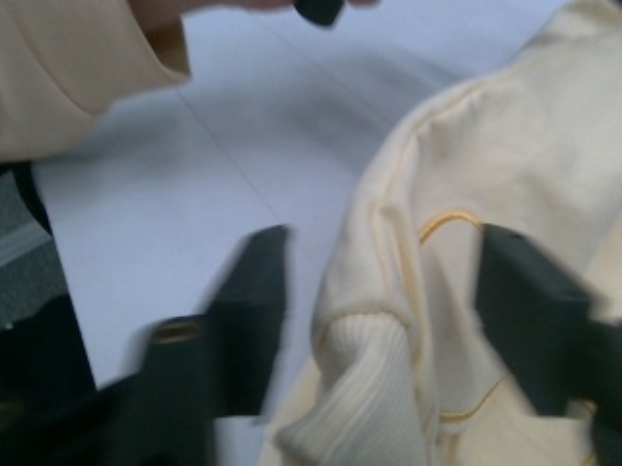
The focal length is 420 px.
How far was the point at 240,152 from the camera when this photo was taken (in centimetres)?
26.8

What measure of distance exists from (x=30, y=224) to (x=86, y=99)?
1150 millimetres

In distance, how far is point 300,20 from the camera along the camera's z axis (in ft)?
1.159

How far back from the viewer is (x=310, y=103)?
285 mm

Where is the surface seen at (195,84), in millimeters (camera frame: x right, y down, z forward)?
(-85, -111, 321)

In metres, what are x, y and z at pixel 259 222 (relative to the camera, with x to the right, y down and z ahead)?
(-0.027, -0.006, 0.232)

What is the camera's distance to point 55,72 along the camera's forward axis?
223 millimetres

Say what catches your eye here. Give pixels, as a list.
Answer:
- ribbed cuff (360, 389)

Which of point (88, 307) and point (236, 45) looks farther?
point (236, 45)

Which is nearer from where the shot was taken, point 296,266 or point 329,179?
point 296,266

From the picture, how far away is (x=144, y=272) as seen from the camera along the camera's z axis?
0.225m

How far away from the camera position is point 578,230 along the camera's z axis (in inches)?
6.74

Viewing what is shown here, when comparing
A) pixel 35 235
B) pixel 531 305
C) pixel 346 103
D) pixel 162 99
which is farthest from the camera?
pixel 35 235

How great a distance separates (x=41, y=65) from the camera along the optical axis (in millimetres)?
220

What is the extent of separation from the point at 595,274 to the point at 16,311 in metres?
1.196

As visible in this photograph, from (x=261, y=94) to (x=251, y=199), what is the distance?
9.7 cm

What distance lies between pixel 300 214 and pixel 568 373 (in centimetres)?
17.2

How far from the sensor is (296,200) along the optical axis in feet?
0.776
